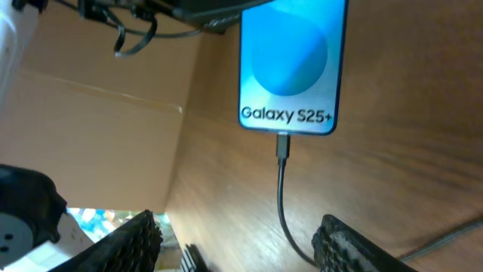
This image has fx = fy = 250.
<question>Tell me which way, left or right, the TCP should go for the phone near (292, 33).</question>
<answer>right</answer>
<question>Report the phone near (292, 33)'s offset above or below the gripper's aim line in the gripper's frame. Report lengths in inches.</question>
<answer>up by 2.6</answer>
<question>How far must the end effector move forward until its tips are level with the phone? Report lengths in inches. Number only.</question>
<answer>4.4</answer>
